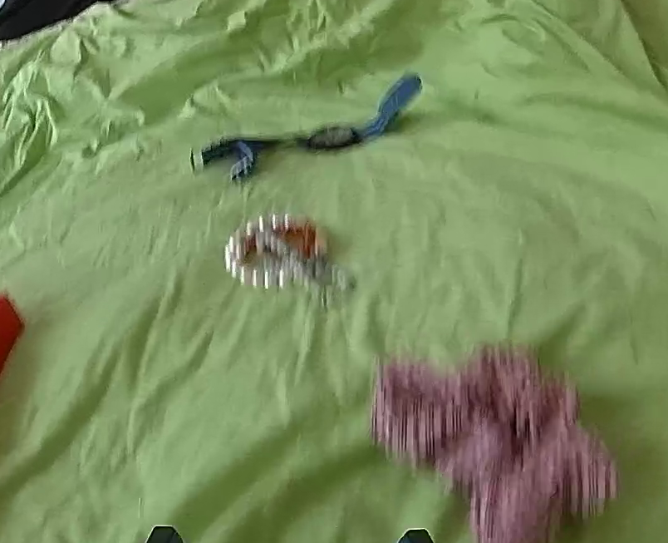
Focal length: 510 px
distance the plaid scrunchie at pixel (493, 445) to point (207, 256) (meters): 0.24
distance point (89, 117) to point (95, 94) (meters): 0.03
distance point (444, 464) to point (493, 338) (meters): 0.09
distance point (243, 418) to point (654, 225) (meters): 0.28
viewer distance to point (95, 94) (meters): 0.55
